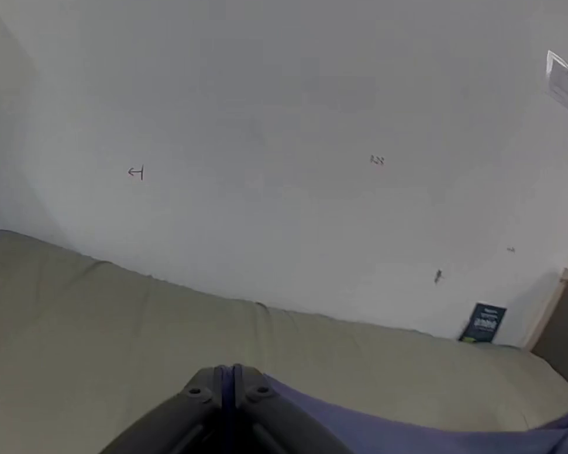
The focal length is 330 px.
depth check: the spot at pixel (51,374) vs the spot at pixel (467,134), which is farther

the spot at pixel (467,134)

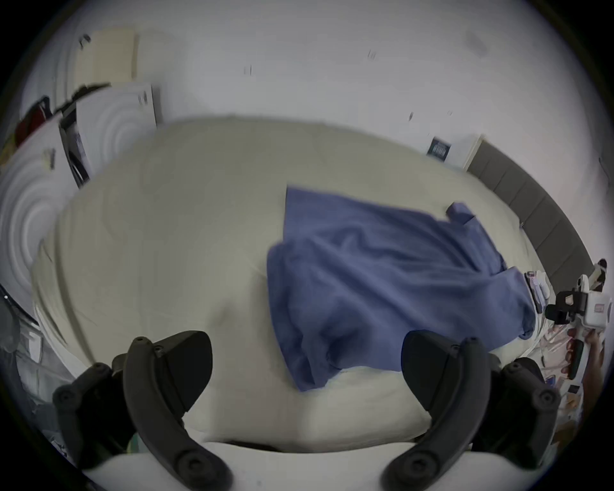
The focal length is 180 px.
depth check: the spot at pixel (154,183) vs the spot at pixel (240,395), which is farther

the spot at pixel (154,183)

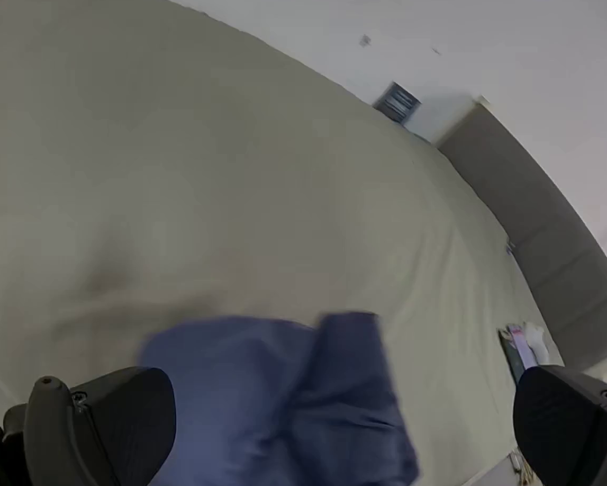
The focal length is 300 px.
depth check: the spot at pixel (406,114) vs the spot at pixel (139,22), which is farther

the spot at pixel (406,114)

